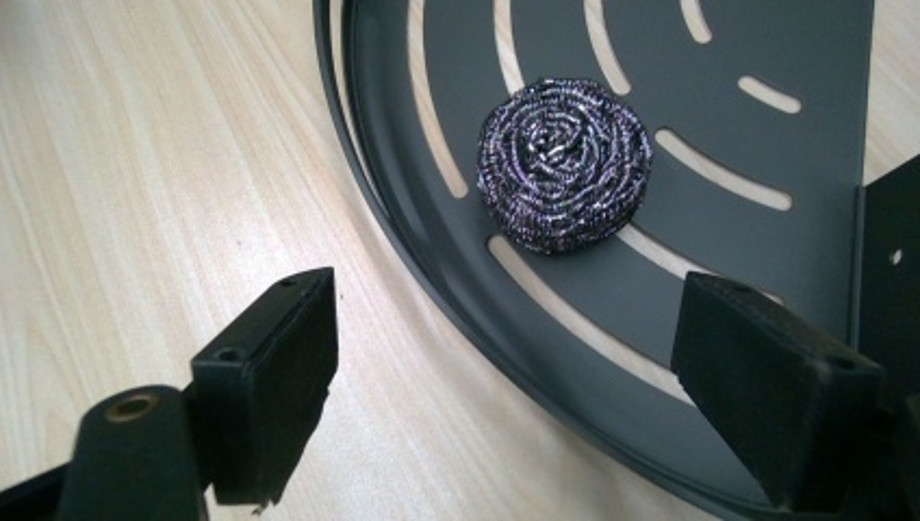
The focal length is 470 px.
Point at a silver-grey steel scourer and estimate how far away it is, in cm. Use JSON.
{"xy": [563, 140], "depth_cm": 15.3}
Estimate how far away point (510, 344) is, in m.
0.180
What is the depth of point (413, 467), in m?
0.175
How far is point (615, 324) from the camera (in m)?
0.176
